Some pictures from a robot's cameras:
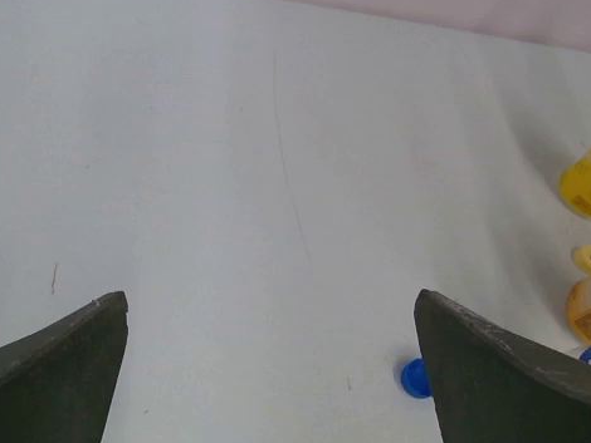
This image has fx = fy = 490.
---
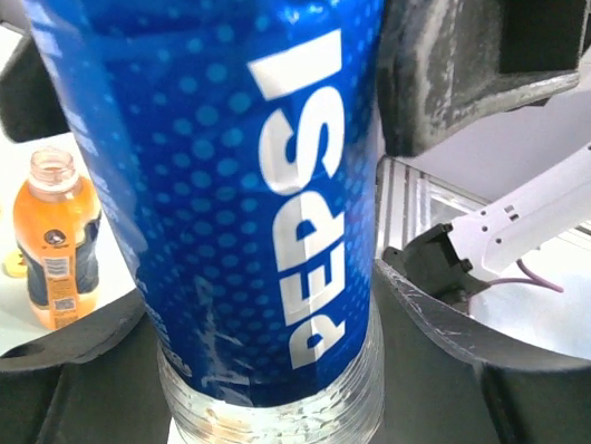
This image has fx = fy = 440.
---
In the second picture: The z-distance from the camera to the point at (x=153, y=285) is 7.4 centimeters.
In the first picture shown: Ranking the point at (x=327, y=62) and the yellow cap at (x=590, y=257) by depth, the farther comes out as the point at (x=327, y=62).
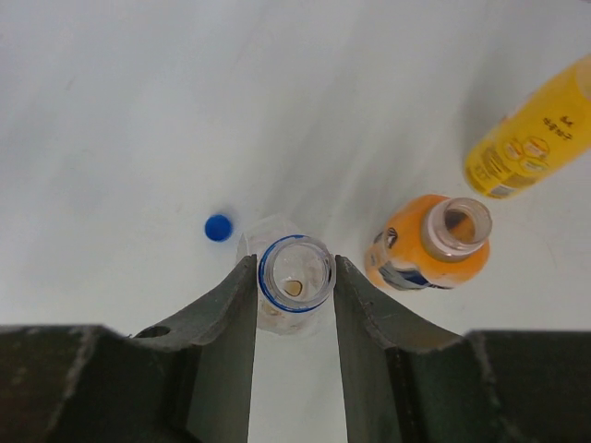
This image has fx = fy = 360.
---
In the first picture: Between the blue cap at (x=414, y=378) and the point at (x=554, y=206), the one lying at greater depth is the point at (x=554, y=206).
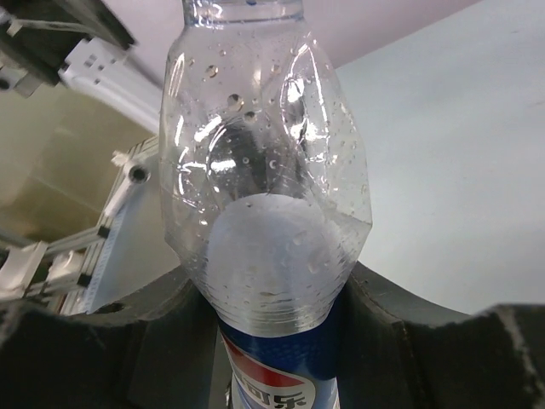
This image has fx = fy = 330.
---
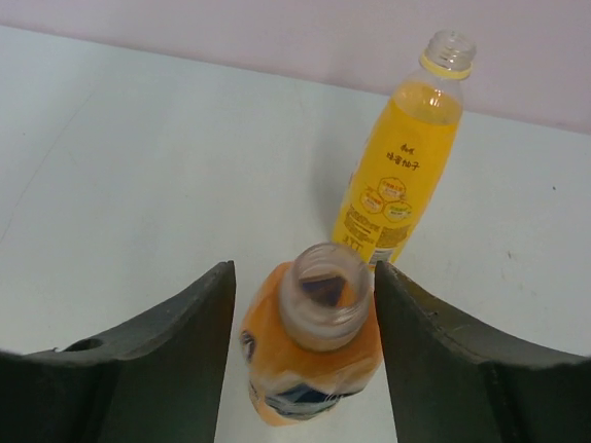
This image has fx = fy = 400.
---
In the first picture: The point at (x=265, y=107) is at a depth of 51.0 centimeters.
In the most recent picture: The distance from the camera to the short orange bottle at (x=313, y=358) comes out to 15.2 centimeters.
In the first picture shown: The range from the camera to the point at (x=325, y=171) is 48.3 centimeters.
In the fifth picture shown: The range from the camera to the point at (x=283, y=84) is 54.7 centimeters.
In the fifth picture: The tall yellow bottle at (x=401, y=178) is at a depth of 28.3 centimeters.
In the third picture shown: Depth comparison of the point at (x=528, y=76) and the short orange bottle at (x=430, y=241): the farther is the point at (x=528, y=76).
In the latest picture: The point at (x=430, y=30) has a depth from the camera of 48.5 centimeters.
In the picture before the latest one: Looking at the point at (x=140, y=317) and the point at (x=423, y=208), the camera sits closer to the point at (x=140, y=317).
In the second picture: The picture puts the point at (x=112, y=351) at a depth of 8.6 centimeters.
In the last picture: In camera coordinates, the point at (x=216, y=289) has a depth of 11.9 centimeters.
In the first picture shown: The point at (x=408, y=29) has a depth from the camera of 64.1 centimeters.
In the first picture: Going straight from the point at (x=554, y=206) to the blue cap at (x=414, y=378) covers 27.4 centimeters.
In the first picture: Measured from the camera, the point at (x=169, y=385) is 34.3 centimeters away.
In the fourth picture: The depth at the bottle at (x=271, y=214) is 7.2 centimeters.
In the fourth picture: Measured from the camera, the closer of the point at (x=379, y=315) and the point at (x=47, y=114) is the point at (x=379, y=315).
